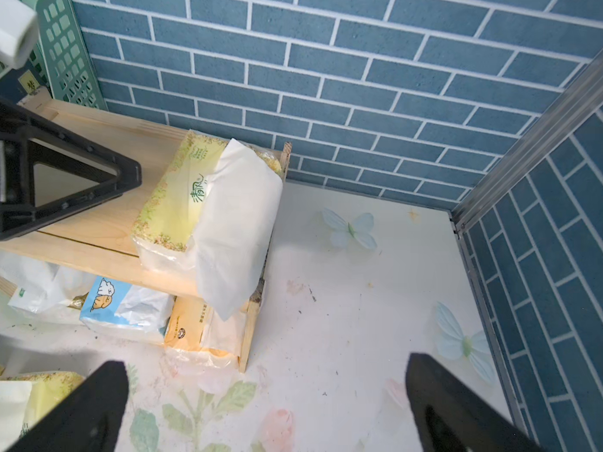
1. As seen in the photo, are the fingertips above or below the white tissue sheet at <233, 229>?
Below
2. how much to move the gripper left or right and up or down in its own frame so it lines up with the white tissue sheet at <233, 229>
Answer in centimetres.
Left 2.1 centimetres; down 2.8 centimetres
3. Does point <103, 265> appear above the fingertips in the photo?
Yes
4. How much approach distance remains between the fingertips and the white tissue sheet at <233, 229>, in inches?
5.0 inches
